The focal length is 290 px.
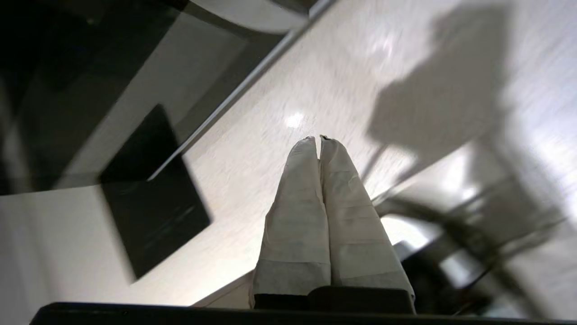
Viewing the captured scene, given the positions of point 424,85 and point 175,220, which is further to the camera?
point 175,220

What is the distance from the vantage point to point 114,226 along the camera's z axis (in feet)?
2.009

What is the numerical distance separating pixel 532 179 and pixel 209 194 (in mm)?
415

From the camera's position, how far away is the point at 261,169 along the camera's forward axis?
1.376 feet

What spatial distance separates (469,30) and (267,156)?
277 mm

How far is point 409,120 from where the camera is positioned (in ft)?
1.044

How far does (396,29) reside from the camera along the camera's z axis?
322mm

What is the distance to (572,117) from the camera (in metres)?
0.252

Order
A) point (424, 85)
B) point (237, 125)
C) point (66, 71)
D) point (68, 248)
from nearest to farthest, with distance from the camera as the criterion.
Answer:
point (66, 71), point (424, 85), point (237, 125), point (68, 248)

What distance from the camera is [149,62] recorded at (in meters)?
0.258

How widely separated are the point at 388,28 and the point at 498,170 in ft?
0.628

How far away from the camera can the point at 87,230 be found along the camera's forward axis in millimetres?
676

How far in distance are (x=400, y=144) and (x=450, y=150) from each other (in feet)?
0.164

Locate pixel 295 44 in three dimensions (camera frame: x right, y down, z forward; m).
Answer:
(0.008, -0.161, 0.385)

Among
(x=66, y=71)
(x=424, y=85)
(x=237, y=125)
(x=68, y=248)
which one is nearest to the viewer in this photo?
(x=66, y=71)

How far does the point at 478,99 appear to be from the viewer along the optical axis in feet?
0.933

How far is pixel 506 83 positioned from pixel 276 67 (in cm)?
26.7

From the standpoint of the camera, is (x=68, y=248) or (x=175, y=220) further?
(x=68, y=248)

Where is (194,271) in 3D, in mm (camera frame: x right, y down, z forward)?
(-164, 186, 498)

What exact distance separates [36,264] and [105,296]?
36.6cm

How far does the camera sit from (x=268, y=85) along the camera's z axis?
40.8cm

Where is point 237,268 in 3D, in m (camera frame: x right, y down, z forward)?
(-0.080, 0.162, 0.449)
